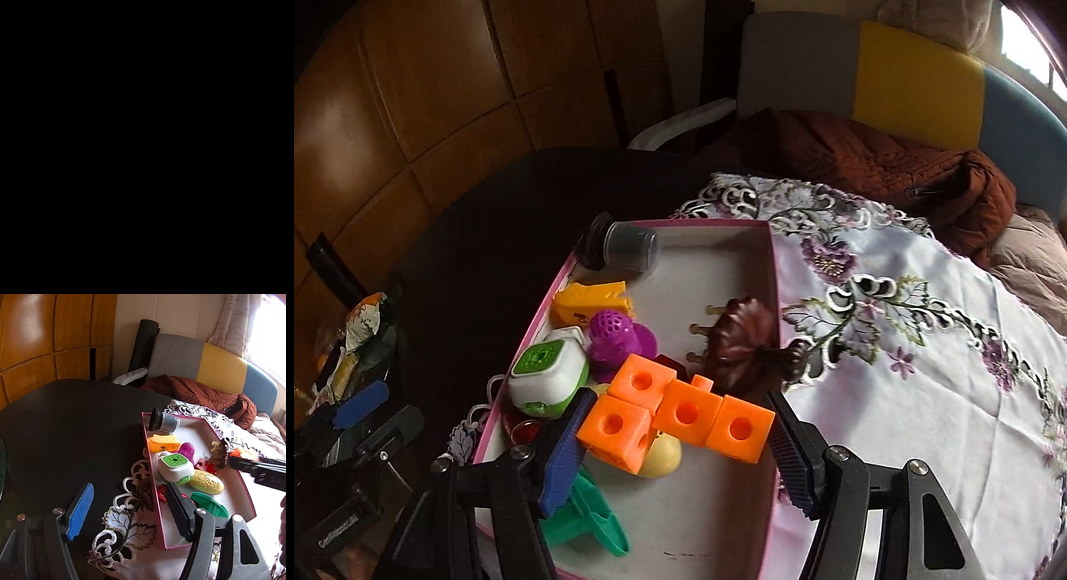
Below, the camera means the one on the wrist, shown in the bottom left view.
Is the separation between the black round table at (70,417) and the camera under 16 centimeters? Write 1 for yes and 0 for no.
0
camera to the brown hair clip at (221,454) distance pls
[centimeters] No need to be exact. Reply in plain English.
Seen from the camera, the brown hair clip at (221,454) lies at a depth of 24 centimeters.
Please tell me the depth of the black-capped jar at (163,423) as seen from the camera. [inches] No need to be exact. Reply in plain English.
In camera coordinates, the black-capped jar at (163,423) has a depth of 12 inches.
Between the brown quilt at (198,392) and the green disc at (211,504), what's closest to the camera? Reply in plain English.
The brown quilt at (198,392) and the green disc at (211,504) differ in depth, and the closer of them is the green disc.
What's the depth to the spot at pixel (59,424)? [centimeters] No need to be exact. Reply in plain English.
The spot at pixel (59,424) is at a depth of 31 centimeters.
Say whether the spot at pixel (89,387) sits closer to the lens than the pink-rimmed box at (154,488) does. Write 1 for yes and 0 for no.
0
